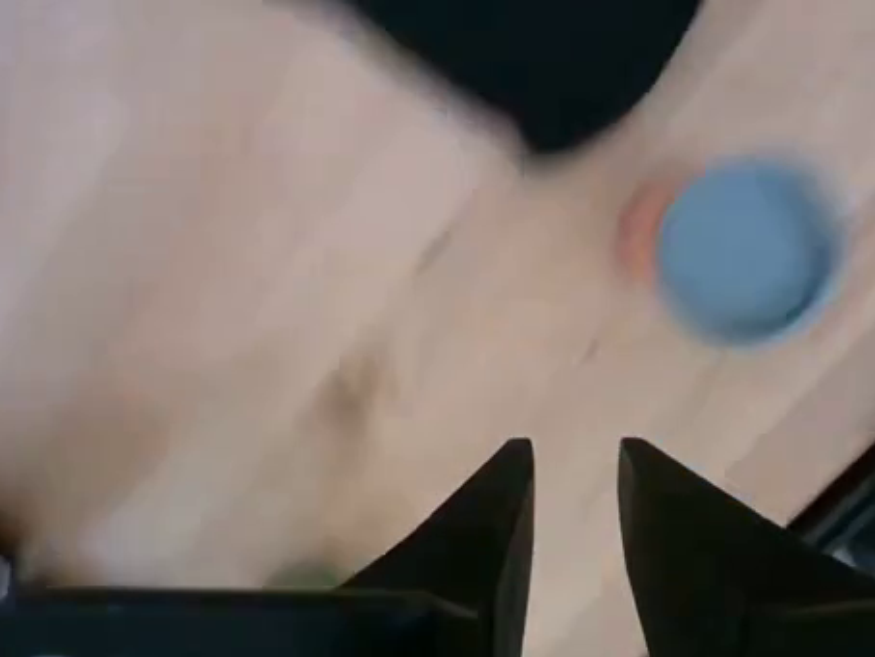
Query: Say the depth of the pale-blue-topped can at 744,247. I need it in inches.
Result: about 8.4 inches
Query: Do you know how wide the pale-blue-topped can at 744,247 is (inches)?
Result: about 2.4 inches
